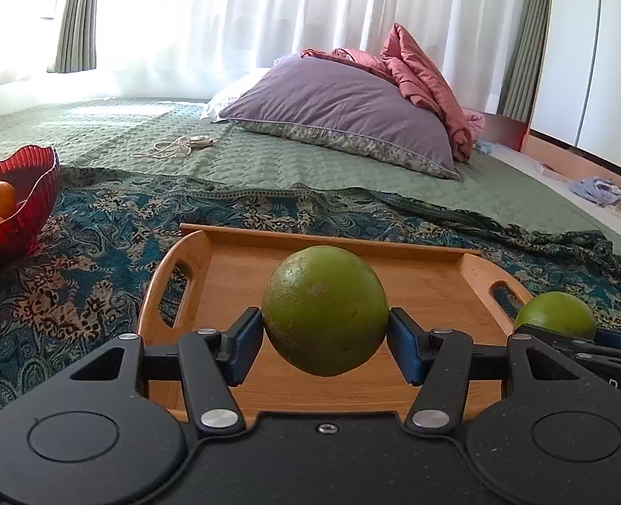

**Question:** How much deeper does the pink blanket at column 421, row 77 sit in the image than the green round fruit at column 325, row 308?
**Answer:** 35.2in

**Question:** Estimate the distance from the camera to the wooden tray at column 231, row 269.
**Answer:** 14.3in

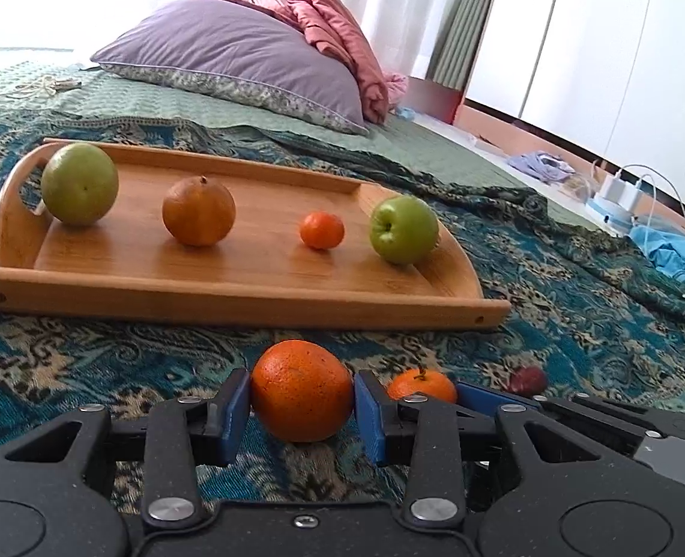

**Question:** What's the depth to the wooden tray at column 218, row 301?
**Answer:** 9.3in

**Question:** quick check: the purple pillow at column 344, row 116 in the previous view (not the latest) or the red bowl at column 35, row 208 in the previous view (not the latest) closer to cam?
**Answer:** the red bowl

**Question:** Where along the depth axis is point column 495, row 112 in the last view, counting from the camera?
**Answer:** 63.6in

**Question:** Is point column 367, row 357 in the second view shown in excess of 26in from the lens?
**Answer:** no

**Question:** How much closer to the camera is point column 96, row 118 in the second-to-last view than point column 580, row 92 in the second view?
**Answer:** 8.8in

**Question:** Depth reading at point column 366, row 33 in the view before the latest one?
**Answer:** 54.3in

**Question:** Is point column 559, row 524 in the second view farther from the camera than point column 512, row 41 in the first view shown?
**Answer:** no

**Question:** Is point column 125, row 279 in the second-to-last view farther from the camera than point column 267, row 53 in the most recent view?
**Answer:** no

